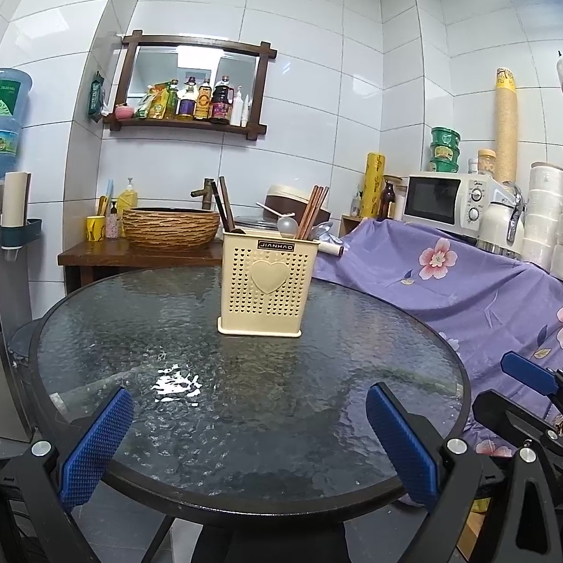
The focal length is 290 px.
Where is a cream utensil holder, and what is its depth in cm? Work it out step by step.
Position in the image: (265, 273)
Opposite edges: (221, 283), (308, 288)
Size in pixels = √((308 - 221)² + (288 - 283)²) = 87 px
Physical size ≈ 13.2 cm
Depth = focal length · physical size / size in pixels = 290 · 13.2 / 87 = 44.0 cm
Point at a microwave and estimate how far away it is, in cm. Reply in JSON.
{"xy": [449, 203], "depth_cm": 88.7}
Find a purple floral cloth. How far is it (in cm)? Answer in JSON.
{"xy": [492, 306], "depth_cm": 60.9}
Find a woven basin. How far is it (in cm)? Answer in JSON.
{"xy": [157, 228], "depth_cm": 92.9}
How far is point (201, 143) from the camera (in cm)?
123.2
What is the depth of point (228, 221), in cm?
43.7
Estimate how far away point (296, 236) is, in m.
0.467
